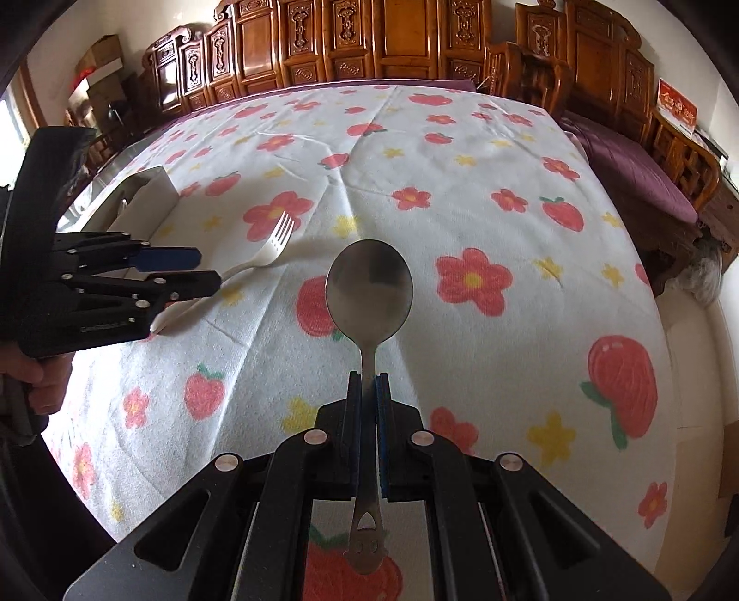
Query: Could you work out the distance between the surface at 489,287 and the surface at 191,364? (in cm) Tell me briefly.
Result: The surface at 489,287 and the surface at 191,364 sit about 21.2 cm from each other.
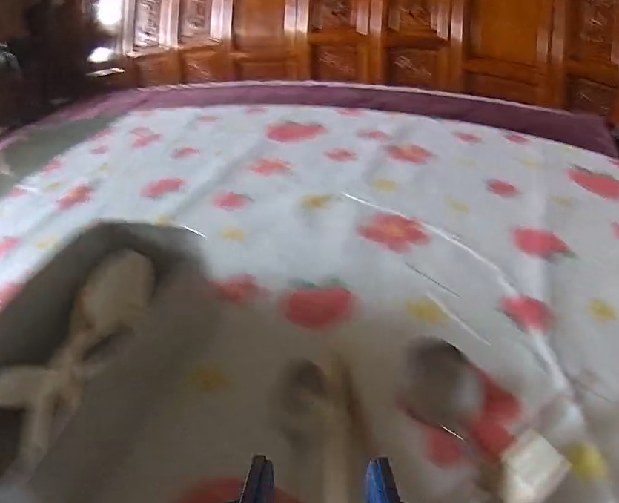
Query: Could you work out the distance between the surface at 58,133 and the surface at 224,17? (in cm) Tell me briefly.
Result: The surface at 58,133 and the surface at 224,17 sit about 76.8 cm from each other.
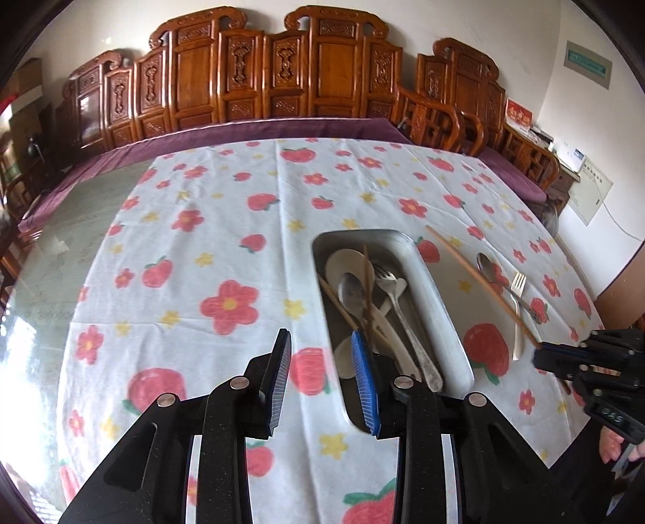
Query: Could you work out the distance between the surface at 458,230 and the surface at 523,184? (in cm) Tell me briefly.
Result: The surface at 458,230 and the surface at 523,184 sit about 93.0 cm from each other.
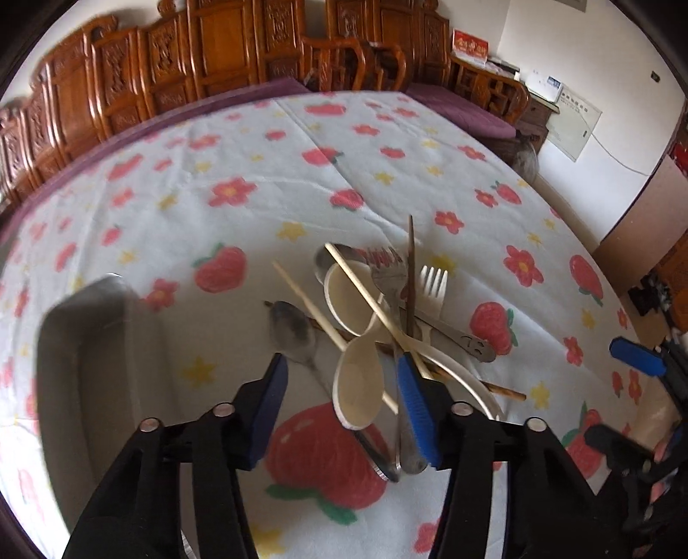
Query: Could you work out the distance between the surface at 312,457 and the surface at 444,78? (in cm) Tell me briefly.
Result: The surface at 312,457 and the surface at 444,78 sit about 163.6 cm from each other.
